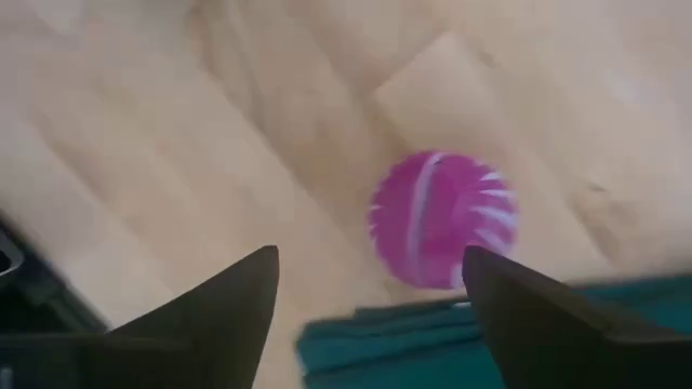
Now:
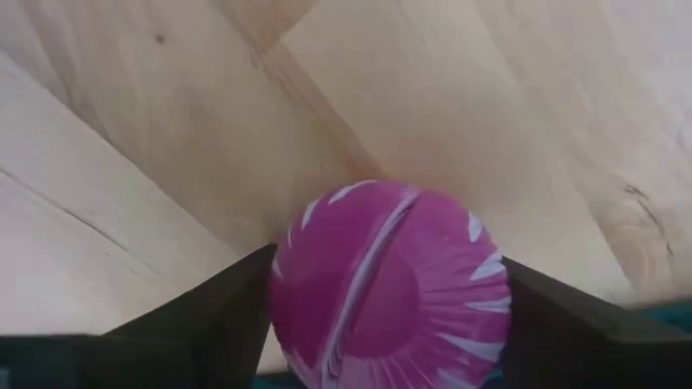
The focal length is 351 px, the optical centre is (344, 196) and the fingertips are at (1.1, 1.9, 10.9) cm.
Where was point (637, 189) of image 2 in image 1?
[599, 188]
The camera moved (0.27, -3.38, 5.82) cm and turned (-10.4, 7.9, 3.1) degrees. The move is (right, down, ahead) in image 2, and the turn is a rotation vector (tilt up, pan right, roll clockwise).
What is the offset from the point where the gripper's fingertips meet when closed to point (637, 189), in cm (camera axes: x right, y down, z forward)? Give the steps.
Match in image 1: (599, 188)
Lens distortion: small
Corrected for the turn = (599, 188) rotated by (10.4, -7.9, -3.1) degrees = (534, 115)
Parallax in x = 534 - 637 = -103 px
Pixels from centre = 534 - 344 = 190 px
Depth = (focal length * move right - pixels from centre * move ahead) / parallax = (351 * 0.27 - 190 * 5.82) / (-103) = (94.77 - 1105.8) / (-103) = -1011.03 / (-103) = 9.8 cm
Right of the camera = (x - centre x) * depth / focal length = (637 - 344) * 9.8 / 351 = 8.2 cm
Down from the camera = (y - centre y) * depth / focal length = (189 - 196) * 9.8 / 351 = -0.2 cm
From the fingertips = (right, down, depth) - fingertips = (8.2, -0.2, 9.8) - (1.1, 1.9, 10.9) = (7.1, -2.1, -1.1) cm
Would closing now pinch that exact spot? no
